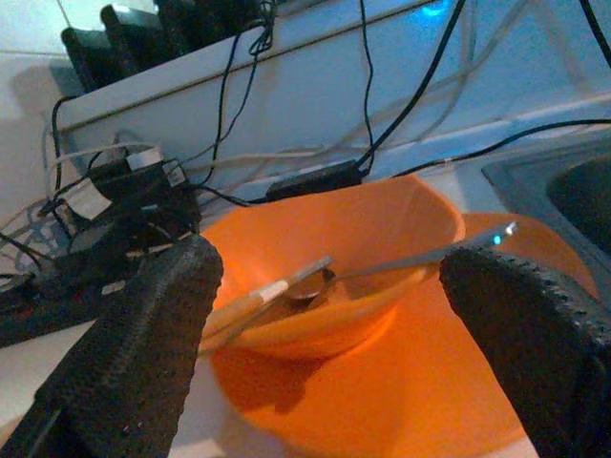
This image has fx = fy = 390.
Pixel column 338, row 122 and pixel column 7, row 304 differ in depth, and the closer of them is pixel column 7, row 304.
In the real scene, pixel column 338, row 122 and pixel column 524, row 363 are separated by 481 millimeters, point to point.
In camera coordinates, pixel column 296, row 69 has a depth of 504 millimeters.
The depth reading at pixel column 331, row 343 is 192 millimeters.
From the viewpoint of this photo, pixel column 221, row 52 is 511 millimeters away.
